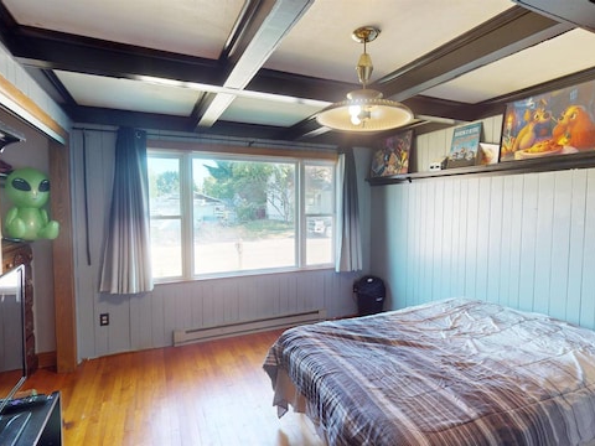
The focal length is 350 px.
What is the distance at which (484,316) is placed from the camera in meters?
2.55

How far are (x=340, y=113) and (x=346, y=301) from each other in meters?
3.07

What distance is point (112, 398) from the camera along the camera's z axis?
2616 mm

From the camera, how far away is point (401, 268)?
3930mm

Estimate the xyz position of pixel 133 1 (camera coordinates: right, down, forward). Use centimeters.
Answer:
(-69, -93, 146)

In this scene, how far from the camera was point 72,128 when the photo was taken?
10.2ft

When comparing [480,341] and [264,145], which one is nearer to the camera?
[480,341]

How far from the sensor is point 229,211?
12.4 feet

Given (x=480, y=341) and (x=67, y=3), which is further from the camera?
(x=480, y=341)

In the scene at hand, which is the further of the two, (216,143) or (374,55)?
(216,143)

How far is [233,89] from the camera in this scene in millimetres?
2149

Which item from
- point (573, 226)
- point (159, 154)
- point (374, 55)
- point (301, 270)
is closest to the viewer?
point (374, 55)

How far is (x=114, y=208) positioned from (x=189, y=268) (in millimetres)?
907

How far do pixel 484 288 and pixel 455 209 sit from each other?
29.2 inches

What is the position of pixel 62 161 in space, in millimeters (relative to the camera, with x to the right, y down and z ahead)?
(-2002, -522, 2979)

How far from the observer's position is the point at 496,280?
2.89 meters

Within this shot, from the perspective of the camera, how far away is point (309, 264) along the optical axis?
13.8ft

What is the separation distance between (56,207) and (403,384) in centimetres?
305

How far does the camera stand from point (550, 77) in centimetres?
232

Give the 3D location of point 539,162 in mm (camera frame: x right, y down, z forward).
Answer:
(1742, -431, 2459)

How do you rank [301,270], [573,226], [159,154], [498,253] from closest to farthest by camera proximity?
[573,226] → [498,253] → [159,154] → [301,270]

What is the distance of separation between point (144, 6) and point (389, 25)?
3.63 ft

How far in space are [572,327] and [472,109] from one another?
1823 mm
